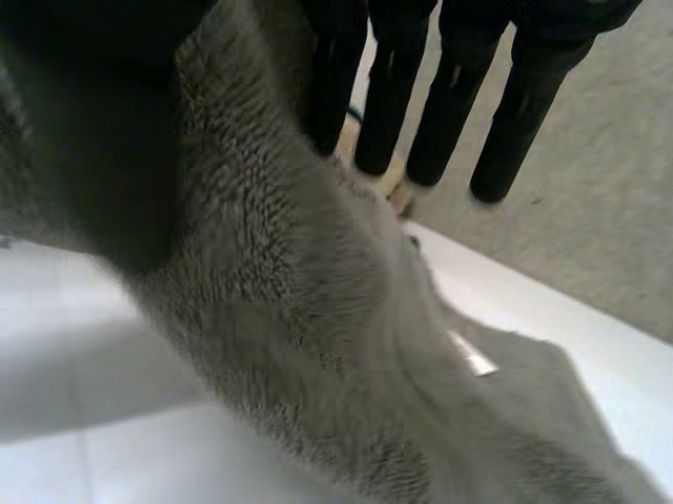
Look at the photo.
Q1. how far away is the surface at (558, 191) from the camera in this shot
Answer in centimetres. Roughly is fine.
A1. Around 55 centimetres

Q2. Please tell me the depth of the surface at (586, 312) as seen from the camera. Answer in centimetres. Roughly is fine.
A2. Around 48 centimetres

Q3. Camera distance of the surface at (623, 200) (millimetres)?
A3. Around 488 millimetres

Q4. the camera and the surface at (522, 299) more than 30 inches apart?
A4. Nope

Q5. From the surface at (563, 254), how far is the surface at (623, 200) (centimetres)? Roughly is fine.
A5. Around 10 centimetres

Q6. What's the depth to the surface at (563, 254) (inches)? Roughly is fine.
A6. Around 21 inches

